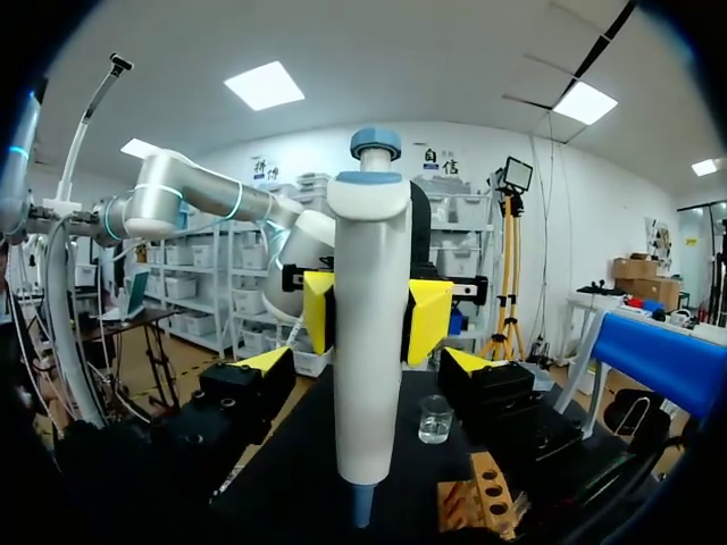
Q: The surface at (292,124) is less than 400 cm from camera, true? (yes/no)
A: yes
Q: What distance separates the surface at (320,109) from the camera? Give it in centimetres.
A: 207.8 cm
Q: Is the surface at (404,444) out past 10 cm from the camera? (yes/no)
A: yes
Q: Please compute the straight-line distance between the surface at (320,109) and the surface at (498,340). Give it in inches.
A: 104.7 in
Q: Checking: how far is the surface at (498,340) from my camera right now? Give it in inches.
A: 59.2 in
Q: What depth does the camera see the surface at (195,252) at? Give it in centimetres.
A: 214.1 cm
